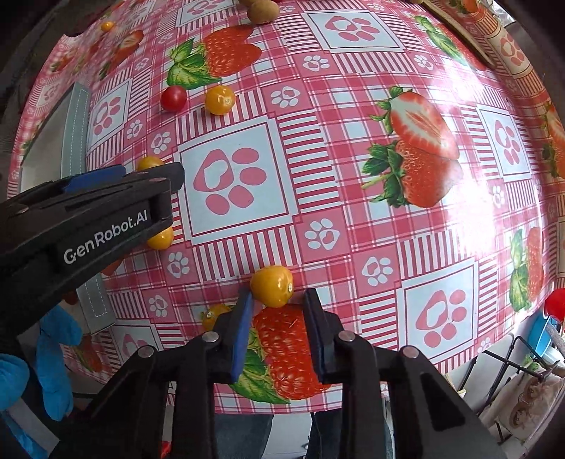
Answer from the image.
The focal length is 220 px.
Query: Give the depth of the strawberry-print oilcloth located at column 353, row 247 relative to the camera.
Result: 123 mm.
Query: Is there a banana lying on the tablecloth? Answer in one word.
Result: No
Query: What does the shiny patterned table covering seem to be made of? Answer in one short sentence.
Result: It seems to be made of plastic-coated material, such as vinyl or oilcloth.
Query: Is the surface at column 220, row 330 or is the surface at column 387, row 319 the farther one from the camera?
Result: The surface at column 387, row 319.
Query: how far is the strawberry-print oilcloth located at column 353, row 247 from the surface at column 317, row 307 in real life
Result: 44 mm.
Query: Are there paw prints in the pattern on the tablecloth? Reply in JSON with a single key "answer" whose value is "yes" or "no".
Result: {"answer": "yes"}
